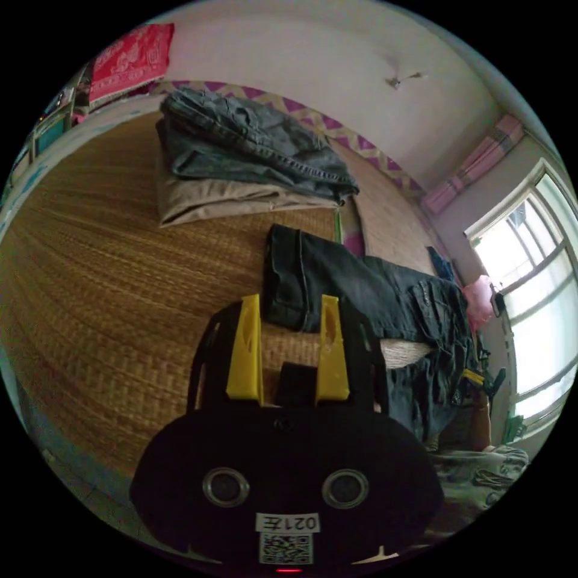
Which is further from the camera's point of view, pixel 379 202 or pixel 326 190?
pixel 379 202

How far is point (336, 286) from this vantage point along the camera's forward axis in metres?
0.322

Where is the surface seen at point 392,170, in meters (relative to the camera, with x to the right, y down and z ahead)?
(1.408, -1.740, 1.747)

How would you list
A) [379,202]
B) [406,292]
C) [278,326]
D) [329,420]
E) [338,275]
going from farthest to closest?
[379,202], [406,292], [338,275], [278,326], [329,420]

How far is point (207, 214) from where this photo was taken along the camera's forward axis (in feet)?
0.849

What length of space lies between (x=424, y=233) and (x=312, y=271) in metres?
1.506

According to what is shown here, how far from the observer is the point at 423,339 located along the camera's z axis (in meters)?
0.441

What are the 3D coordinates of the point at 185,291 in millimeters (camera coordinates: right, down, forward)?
(-152, -5, 215)

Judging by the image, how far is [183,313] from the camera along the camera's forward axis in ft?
0.663

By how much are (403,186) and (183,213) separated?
289.7 centimetres

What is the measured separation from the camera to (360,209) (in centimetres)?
62.7

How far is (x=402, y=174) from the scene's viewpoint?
1.763 m

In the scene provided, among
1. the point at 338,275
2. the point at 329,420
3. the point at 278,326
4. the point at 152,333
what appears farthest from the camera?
the point at 338,275

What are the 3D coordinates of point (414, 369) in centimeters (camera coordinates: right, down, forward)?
(32.7, 19.9, 35.9)

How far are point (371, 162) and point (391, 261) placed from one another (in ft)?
7.011

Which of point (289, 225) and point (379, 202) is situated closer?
point (289, 225)

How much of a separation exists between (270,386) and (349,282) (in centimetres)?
25.3

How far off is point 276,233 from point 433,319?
63.1 cm

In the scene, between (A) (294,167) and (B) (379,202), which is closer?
(A) (294,167)

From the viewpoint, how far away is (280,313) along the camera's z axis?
0.822 ft

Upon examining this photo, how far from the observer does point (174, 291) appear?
0.207m

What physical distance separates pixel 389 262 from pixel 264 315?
46.1cm

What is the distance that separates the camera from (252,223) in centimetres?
31.7
